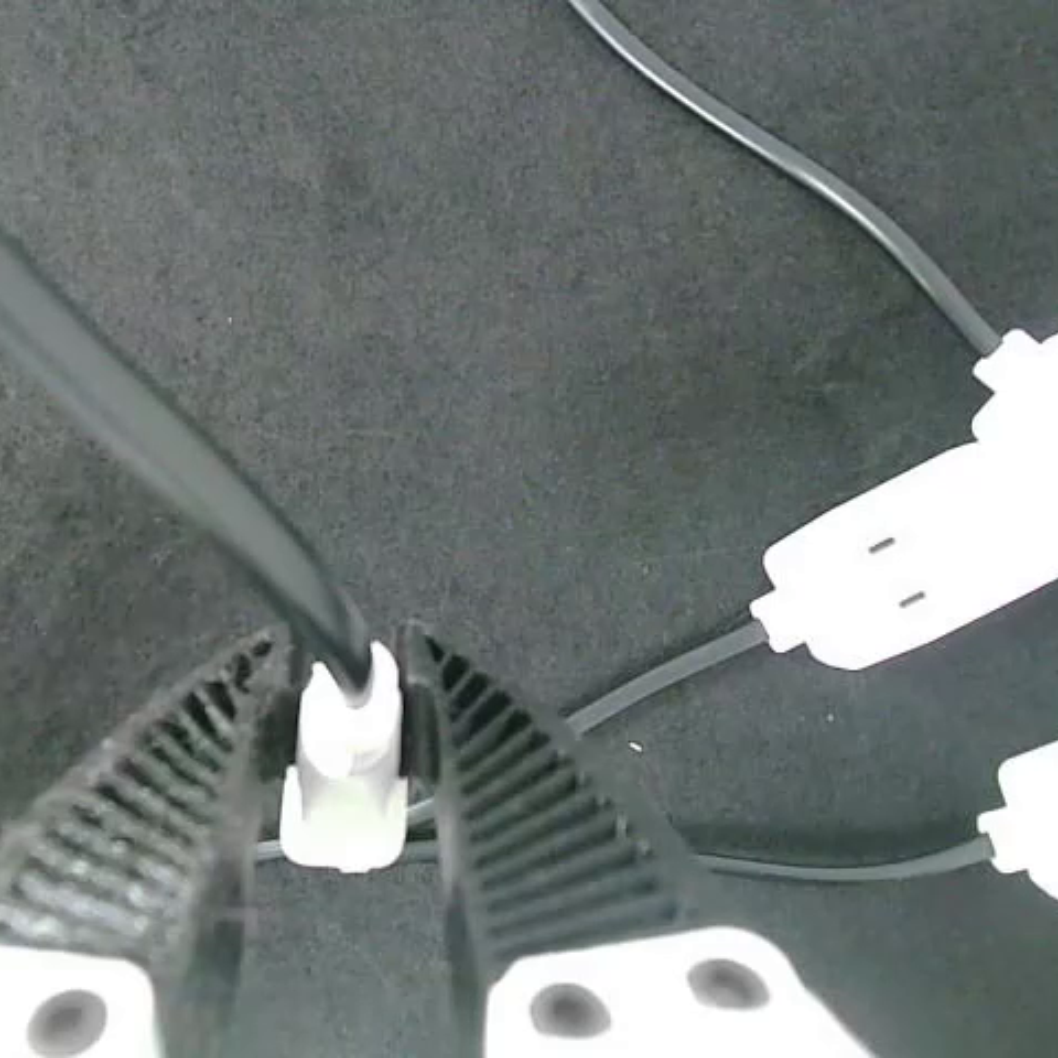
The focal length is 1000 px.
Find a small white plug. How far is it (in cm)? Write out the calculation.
Location: (344, 774)
Edge pixels: (296, 757), (400, 757)
Apparent size = 400 − 296 = 104 px
Real size ≈ 1.2 cm
Depth = focal length × real size ÷ apparent size = 1000 × 1.2 ÷ 104 = 11.5 cm
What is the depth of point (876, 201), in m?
0.208
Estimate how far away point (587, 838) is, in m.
0.091
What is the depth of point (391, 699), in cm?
11.6
